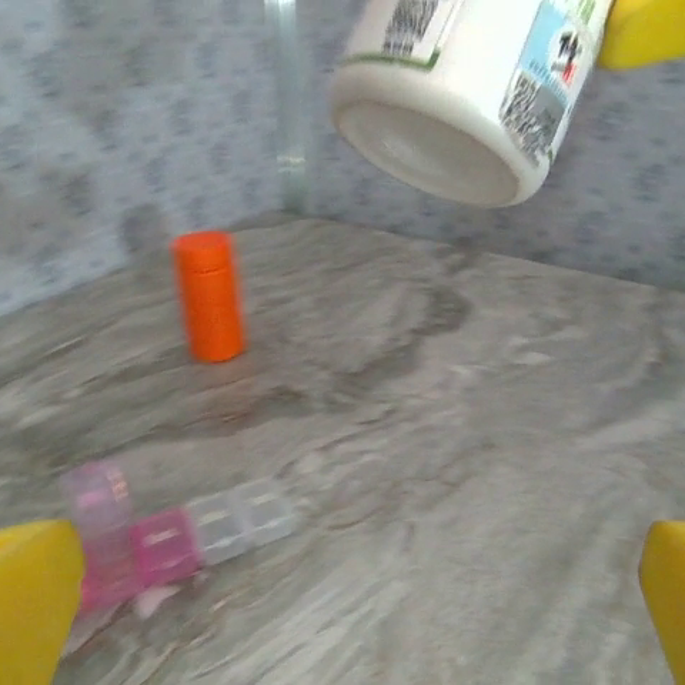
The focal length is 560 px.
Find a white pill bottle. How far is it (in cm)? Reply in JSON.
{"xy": [454, 93], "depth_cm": 9.5}
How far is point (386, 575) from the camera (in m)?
0.312
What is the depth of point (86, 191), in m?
0.660
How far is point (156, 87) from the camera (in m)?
0.700
